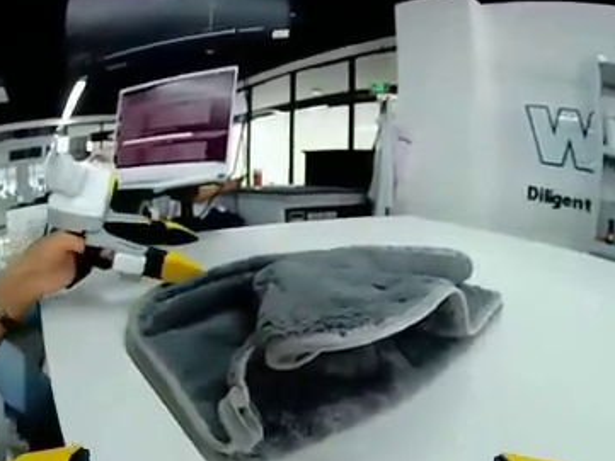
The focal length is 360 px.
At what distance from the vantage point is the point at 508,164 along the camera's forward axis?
7.934 feet

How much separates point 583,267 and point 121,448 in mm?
877

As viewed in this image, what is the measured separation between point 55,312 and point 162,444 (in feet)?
0.831

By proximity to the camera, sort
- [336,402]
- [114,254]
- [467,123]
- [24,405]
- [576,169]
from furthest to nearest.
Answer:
[467,123], [576,169], [24,405], [114,254], [336,402]

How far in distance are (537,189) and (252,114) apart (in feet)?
13.821

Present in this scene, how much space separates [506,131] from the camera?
7.869 ft

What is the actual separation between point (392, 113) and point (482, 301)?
8.966 feet

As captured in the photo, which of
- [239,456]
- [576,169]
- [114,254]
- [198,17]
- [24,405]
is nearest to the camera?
[239,456]

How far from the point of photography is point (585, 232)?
2.020 m

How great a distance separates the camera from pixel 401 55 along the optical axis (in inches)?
109.30

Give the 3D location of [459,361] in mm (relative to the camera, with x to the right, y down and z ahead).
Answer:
(118, 95, 247)

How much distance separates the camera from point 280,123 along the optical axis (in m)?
4.935

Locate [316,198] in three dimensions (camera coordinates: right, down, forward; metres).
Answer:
(0.063, -0.234, 2.610)

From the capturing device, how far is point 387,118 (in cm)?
276.1

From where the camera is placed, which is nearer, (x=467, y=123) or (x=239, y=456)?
(x=239, y=456)

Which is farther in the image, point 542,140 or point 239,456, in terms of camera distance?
point 542,140

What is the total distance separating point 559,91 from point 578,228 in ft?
3.304

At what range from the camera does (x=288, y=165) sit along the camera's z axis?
4873 millimetres

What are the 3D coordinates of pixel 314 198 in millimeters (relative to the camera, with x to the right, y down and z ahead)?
(50, -233, 2602)

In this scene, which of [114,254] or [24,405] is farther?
[24,405]

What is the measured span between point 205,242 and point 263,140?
4.767m

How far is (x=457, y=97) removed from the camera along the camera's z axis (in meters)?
2.518

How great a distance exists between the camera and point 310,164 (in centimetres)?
423.5
